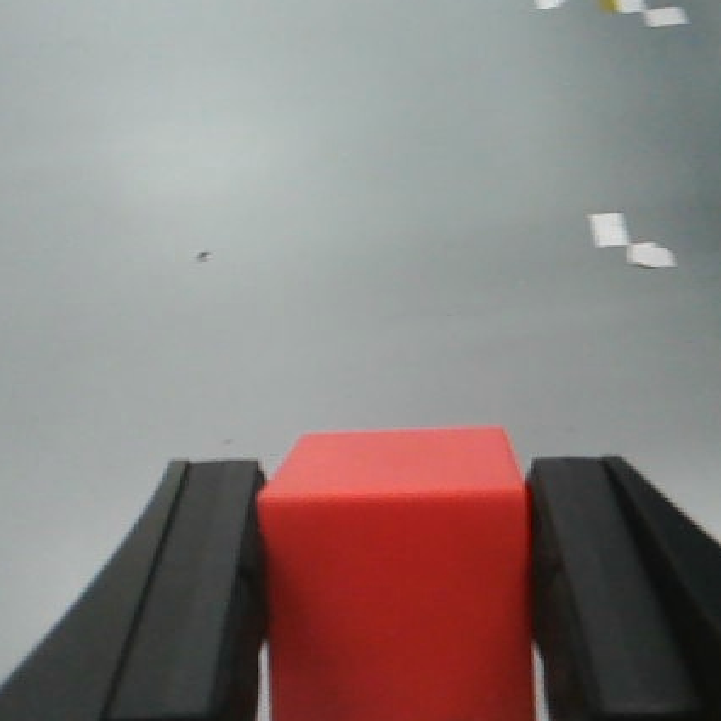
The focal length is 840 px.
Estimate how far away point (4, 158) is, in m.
1.43
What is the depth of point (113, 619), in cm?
8.0
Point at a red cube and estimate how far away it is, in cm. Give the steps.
Pixel: (395, 533)
Edge pixels: (269, 580), (527, 575)
Span in the image = √((527 − 269)² + (580 − 575)²) = 258 px
True span ≈ 3.1 cm
Distance from the camera = focal length × true span ÷ span in the image = 840 × 3.1 ÷ 258 = 10.1 cm
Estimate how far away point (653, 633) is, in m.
0.08
